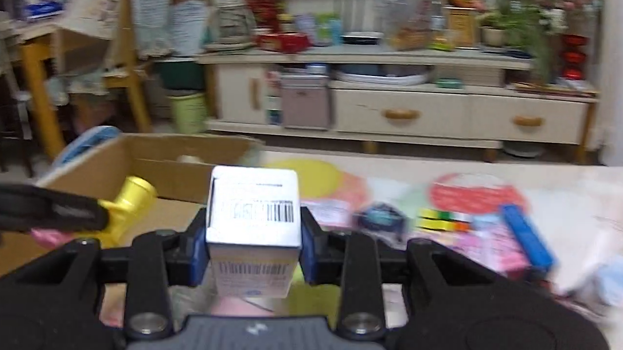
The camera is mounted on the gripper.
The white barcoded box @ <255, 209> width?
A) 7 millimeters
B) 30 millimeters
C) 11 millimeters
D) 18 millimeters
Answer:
B)
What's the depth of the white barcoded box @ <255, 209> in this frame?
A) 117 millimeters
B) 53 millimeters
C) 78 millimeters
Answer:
A)
